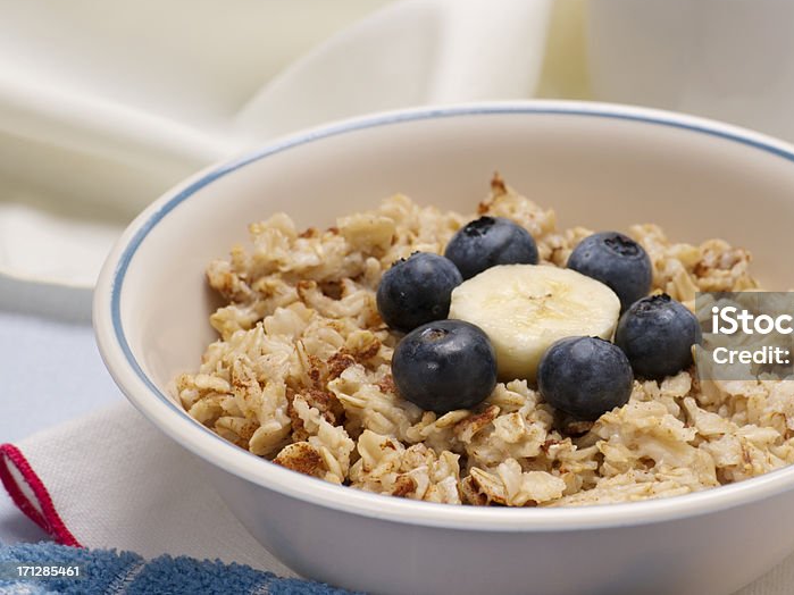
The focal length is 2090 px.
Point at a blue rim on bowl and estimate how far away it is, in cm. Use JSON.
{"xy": [459, 512], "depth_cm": 32.8}
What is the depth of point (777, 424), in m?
0.378
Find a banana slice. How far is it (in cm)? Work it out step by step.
Position in the image: (533, 311)
Edge pixels: (448, 315), (620, 308)
Apparent span = √((620 − 448)² + (315 − 308)²) = 172 px
Real span ≈ 3.2 cm
Depth = focal length × real span ÷ apparent span = 2090 × 3.2 ÷ 172 = 38.9 cm
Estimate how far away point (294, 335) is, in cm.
39.6
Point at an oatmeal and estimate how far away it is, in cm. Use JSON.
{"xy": [516, 434], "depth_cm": 36.3}
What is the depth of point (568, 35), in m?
0.559
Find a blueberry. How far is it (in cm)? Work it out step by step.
Position in the image: (444, 366)
Edge pixels: (392, 369), (495, 362)
Apparent span = √((495 − 392)² + (369 − 362)²) = 103 px
Real span ≈ 1.8 cm
Depth = focal length × real span ÷ apparent span = 2090 × 1.8 ÷ 103 = 36.5 cm
